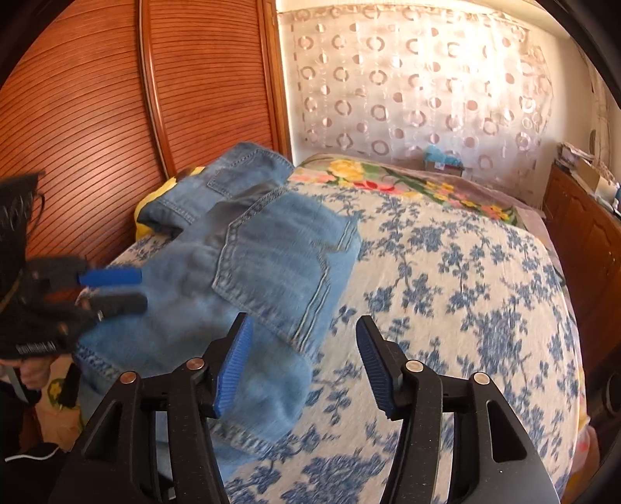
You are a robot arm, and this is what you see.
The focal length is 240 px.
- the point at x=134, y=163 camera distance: 65.7 cm
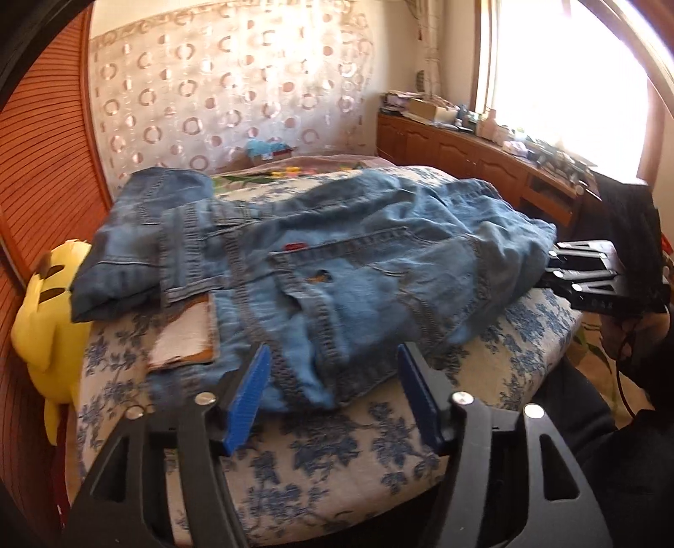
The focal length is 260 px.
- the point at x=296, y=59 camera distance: 141.5 cm
